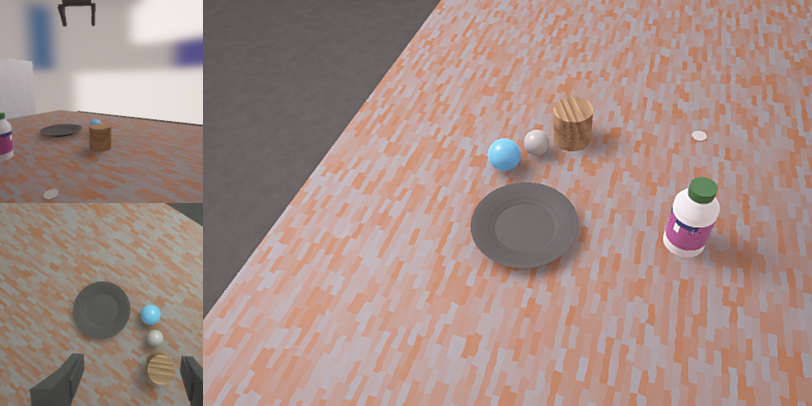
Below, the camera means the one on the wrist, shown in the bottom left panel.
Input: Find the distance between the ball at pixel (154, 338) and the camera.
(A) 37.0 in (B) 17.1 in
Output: (B)
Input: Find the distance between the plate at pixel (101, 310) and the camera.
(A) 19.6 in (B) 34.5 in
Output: (A)
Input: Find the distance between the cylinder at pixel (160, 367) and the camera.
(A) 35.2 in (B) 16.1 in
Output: (B)
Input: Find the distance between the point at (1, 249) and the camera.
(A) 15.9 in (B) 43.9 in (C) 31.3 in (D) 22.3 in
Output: (D)
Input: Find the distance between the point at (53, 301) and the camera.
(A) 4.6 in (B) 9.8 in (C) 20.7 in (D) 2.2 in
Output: (C)
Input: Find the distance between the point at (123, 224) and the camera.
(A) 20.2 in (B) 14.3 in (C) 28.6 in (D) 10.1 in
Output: (A)
